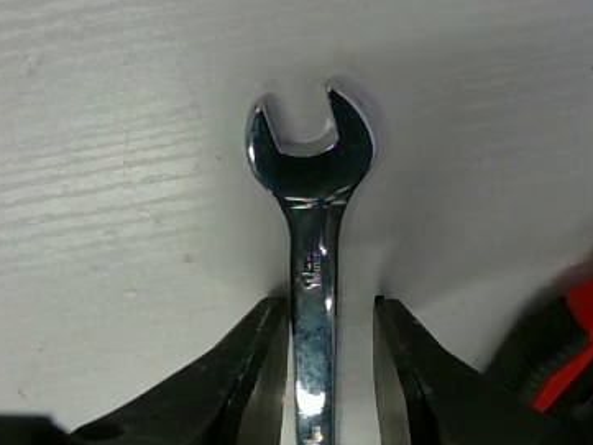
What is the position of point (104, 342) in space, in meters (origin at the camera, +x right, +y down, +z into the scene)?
(-0.045, 0.028, 0.156)

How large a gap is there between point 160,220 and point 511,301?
8.2 cm

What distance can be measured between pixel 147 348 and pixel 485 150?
9.1 centimetres

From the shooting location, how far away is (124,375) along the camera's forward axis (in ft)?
0.53

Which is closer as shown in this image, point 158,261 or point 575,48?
point 575,48

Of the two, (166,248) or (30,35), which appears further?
(166,248)

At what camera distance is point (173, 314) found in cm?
15.1

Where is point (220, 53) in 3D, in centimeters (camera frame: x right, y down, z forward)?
(-1.3, -3.0, 11.5)

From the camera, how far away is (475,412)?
0.08 m

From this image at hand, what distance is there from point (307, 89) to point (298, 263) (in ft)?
0.13

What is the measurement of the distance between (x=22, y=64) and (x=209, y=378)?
0.216 ft

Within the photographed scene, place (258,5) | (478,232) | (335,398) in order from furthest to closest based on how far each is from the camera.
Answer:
(335,398) > (478,232) > (258,5)

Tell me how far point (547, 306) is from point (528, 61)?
6.0cm

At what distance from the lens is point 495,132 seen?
0.12 meters

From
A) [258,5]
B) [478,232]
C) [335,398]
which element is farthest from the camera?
[335,398]

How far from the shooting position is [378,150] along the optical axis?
126 millimetres

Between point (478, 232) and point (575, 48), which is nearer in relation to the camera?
point (575, 48)

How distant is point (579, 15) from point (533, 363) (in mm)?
76

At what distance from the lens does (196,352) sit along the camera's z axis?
15.8cm

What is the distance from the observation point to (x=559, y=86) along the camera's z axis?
118 mm

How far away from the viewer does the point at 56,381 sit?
0.537 ft

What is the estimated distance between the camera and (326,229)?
5.28 inches

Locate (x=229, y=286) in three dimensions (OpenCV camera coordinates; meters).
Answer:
(-0.015, 0.014, 0.146)
